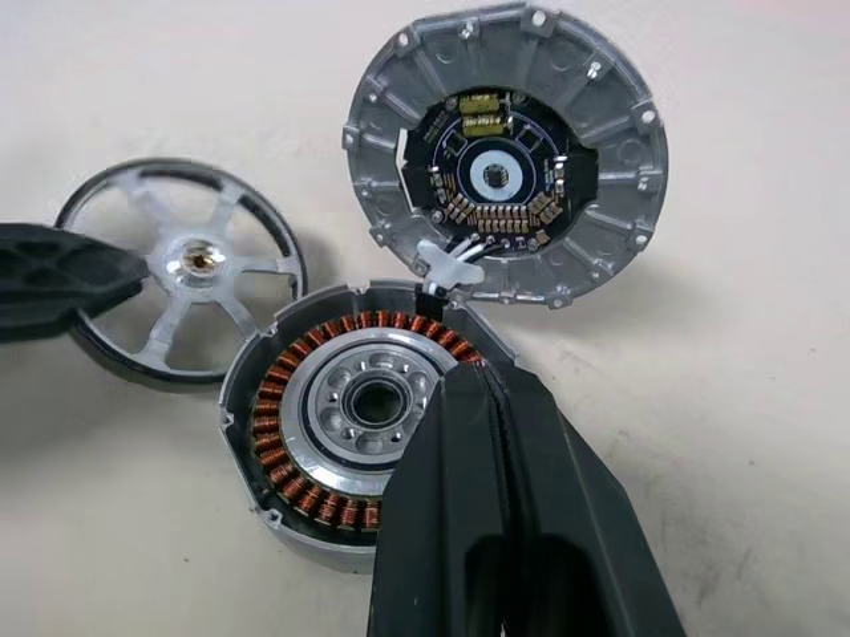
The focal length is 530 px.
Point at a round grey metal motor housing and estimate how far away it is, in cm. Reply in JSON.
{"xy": [343, 438], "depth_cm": 15.9}
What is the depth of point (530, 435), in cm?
7.0
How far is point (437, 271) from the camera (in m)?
0.182
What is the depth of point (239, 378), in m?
0.168
